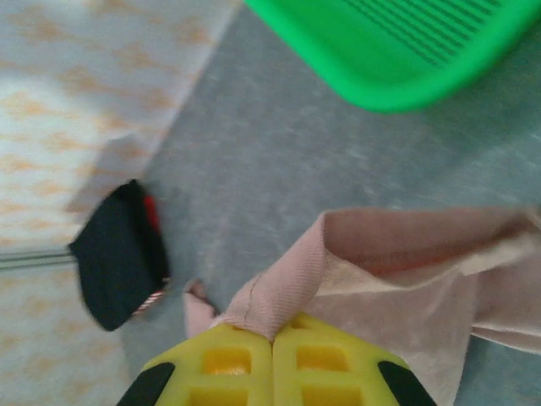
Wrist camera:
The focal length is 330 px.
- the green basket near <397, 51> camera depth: 293 mm
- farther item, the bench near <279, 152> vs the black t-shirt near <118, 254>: The black t-shirt
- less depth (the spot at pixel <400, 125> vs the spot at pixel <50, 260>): The spot at pixel <400, 125>
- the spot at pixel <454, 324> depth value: 215 mm
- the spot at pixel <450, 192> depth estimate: 265 mm
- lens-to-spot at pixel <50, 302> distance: 826 mm
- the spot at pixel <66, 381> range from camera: 757 mm
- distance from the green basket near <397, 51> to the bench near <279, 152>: 171 mm
